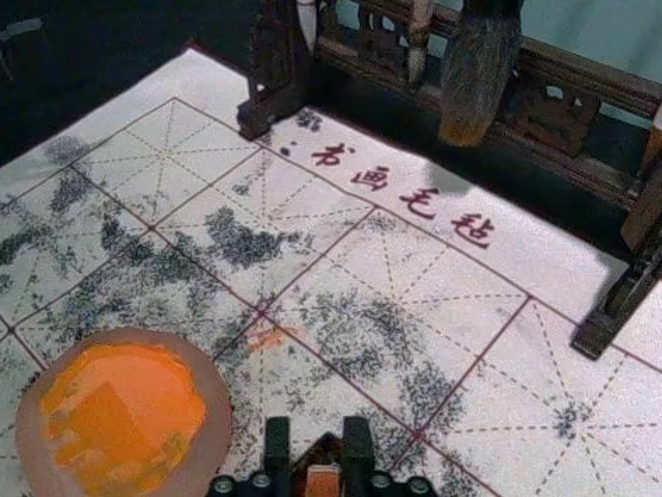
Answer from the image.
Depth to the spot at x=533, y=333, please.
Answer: Maybe 27.5 centimeters.
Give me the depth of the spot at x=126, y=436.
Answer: Estimated at 23.3 centimeters.
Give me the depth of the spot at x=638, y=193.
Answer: Looks like 25.3 centimeters.
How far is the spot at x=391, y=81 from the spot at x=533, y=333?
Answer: About 15.9 centimeters, straight-line.
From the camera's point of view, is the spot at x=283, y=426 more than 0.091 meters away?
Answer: yes
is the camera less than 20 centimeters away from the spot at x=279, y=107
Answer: no
